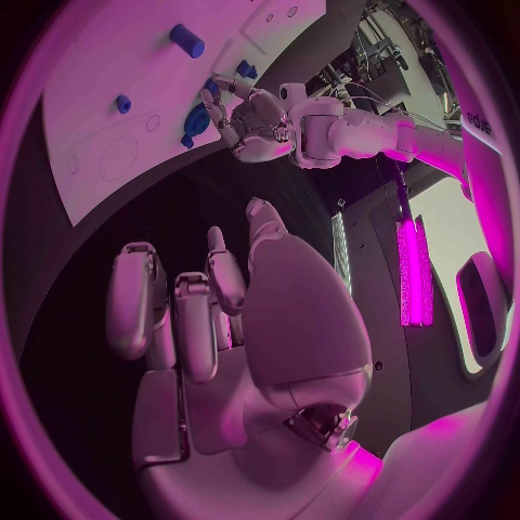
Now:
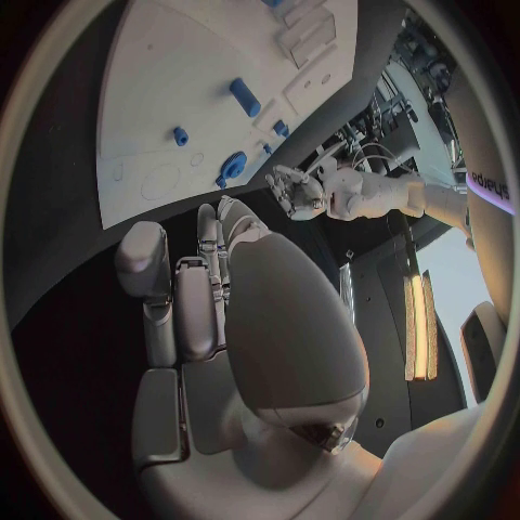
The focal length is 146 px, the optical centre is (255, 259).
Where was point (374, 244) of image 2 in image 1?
[365, 191]
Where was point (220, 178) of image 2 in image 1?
[185, 137]
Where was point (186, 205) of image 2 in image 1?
[154, 176]
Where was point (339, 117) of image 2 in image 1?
[318, 57]
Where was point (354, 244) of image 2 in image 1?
[346, 194]
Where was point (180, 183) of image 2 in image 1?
[141, 153]
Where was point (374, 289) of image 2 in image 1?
[367, 236]
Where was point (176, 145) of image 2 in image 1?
[121, 114]
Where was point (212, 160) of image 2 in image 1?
[172, 120]
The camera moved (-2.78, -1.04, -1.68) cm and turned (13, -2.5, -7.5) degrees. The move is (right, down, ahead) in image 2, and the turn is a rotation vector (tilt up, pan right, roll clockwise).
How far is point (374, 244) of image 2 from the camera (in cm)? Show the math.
In image 1: (365, 191)
Lens distortion: too large to triangulate
Depth ≈ 251.9 cm
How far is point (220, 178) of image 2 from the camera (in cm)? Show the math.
In image 1: (185, 137)
Lens distortion: too large to triangulate
Depth ≈ 28.6 cm
